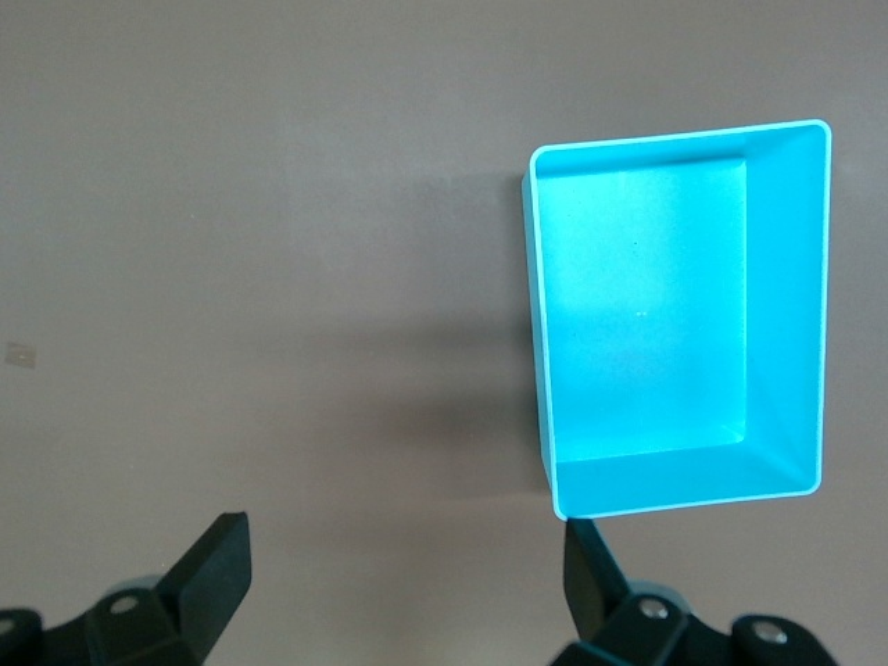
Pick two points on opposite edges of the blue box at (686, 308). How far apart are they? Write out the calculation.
Real span ≈ 32.3 cm
Edges: (674, 134), (701, 504)
Apparent span = sqrt((701 - 674)^2 + (504 - 134)^2) = 371 px
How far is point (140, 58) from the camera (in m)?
0.495
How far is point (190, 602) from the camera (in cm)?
11.6
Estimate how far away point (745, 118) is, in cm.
51.8
